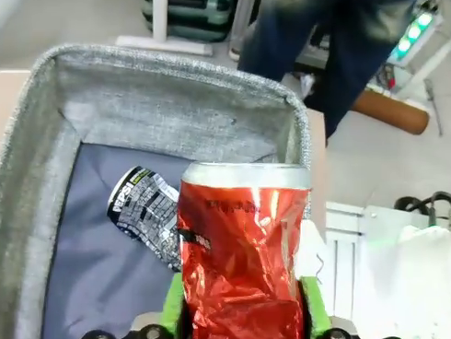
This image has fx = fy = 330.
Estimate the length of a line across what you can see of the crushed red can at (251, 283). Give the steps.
Physical size ≈ 4.2 cm
Endpoints: (184, 281), (298, 286)
Size in the image = √((298 - 184)² + (286 - 281)²) = 114 px
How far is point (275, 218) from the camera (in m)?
0.11
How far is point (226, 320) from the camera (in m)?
0.11
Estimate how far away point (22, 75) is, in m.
0.33
